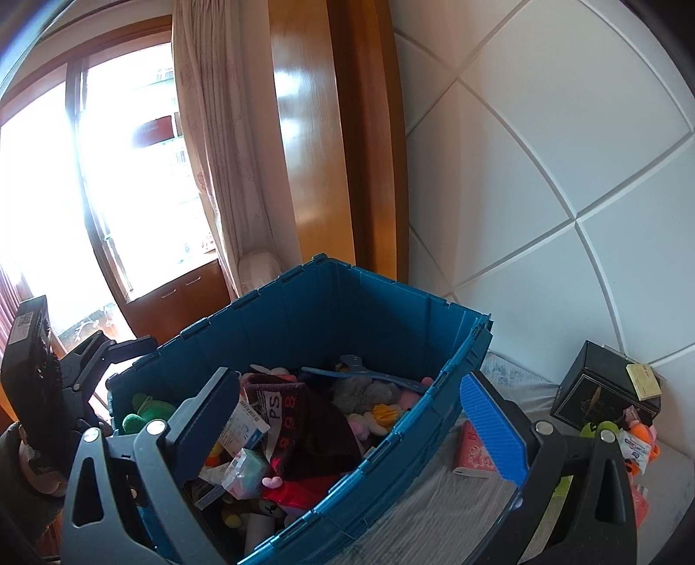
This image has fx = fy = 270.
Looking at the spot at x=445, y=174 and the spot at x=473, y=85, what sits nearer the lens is the spot at x=473, y=85.
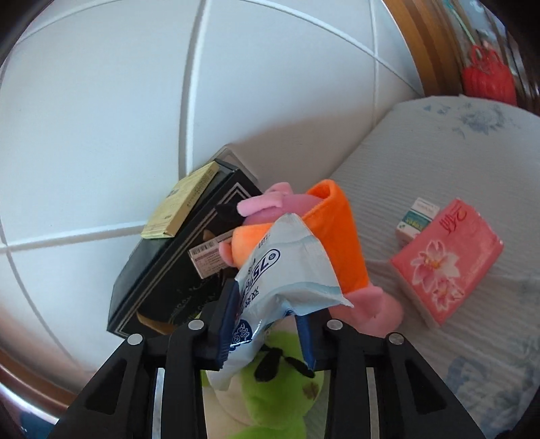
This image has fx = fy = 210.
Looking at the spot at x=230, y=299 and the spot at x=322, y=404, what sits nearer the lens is the spot at x=230, y=299.
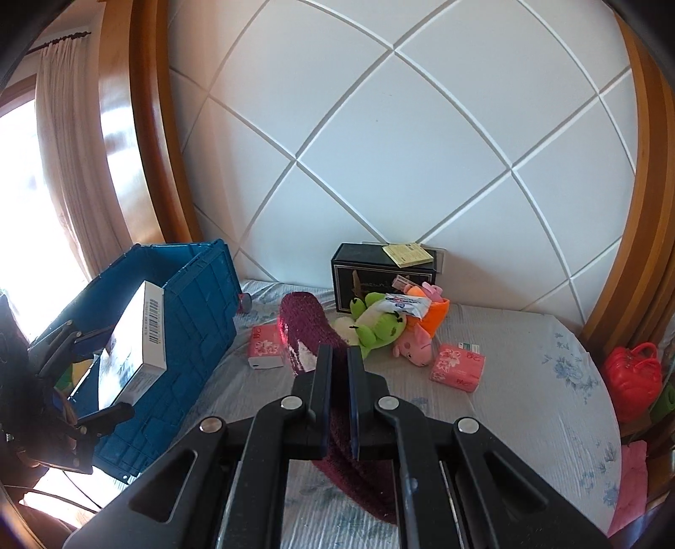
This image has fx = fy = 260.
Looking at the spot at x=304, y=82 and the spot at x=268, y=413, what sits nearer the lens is the spot at x=268, y=413.
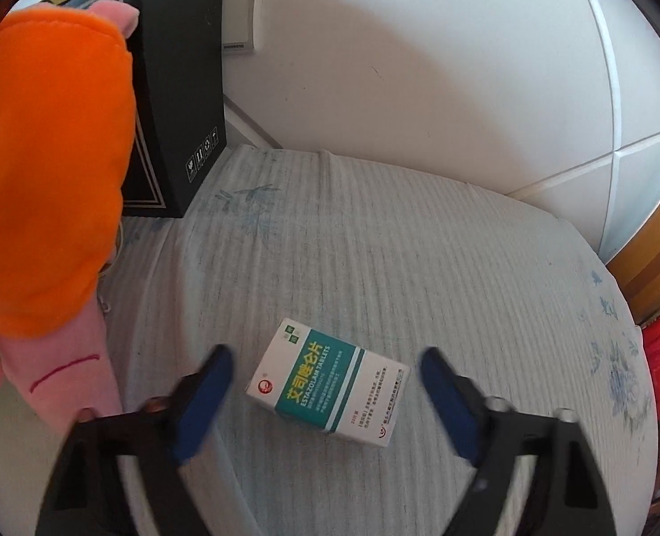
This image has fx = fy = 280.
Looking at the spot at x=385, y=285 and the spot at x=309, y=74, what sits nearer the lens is the spot at x=385, y=285.
